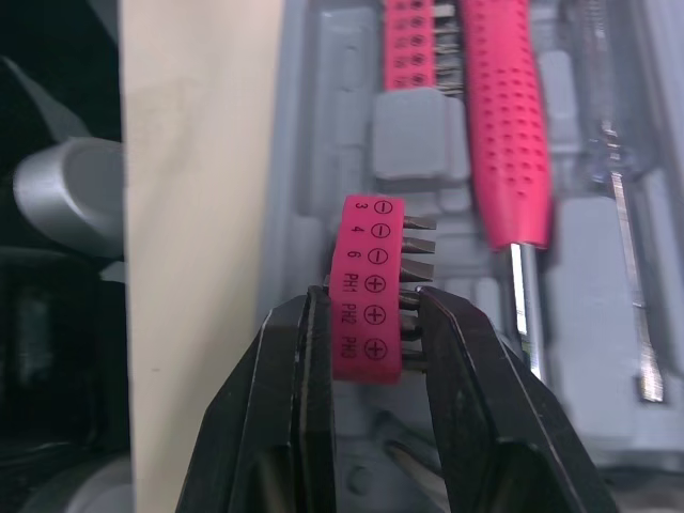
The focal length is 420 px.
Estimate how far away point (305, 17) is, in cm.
14.1
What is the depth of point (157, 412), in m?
0.123
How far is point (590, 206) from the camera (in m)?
0.103
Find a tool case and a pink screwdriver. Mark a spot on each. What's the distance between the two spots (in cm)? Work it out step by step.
Tool case: at (333, 150), depth ≈ 13.0 cm
Pink screwdriver: at (509, 146), depth ≈ 11.0 cm
Offset across the image ≈ 4.7 cm
Depth offset = 13.0 − 11.0 = 2.0 cm
Total distance = √(offset across the image² + depth offset²) = √(4.7² + 2.0²) = 5.1 cm
